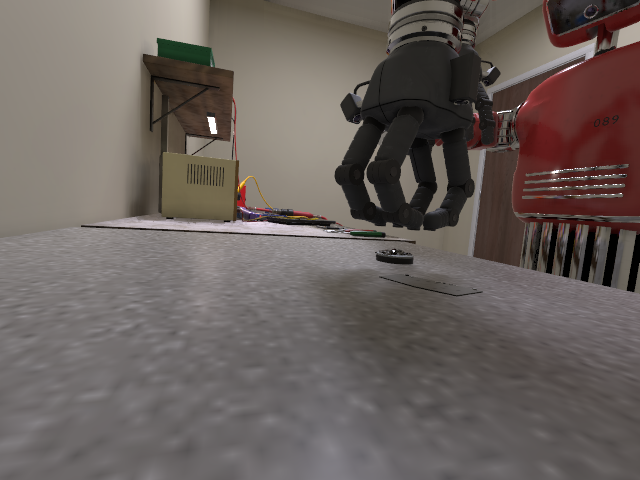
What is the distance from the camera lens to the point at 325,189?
3.007m

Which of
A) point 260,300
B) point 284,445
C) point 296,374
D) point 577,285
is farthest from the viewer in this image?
point 577,285

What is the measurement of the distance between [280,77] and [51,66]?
2708 mm

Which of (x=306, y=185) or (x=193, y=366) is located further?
(x=306, y=185)

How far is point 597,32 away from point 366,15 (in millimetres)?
2612

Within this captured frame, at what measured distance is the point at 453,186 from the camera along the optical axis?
0.936ft

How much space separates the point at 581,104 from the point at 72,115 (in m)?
0.912

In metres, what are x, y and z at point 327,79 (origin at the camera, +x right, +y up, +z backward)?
(0.070, 1.495, -2.891)

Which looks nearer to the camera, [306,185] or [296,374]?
[296,374]

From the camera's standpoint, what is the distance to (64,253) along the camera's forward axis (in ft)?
0.783

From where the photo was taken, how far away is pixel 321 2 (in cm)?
263.1

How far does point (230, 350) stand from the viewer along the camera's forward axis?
3.99 inches

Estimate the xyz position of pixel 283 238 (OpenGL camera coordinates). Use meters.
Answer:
(-0.055, 0.002, -0.472)

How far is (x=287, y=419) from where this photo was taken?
0.070 meters

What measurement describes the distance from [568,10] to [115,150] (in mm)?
948

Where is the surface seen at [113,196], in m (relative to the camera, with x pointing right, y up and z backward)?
(-0.387, 0.082, -0.582)

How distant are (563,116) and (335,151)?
2.416 meters

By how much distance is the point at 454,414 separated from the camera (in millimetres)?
77

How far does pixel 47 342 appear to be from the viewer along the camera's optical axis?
9.8 cm

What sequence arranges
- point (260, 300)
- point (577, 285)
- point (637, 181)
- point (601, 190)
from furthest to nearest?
point (601, 190)
point (637, 181)
point (577, 285)
point (260, 300)

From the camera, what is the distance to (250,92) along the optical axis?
271.3 centimetres

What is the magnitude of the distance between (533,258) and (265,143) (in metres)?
2.457

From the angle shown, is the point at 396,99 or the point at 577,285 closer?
the point at 396,99
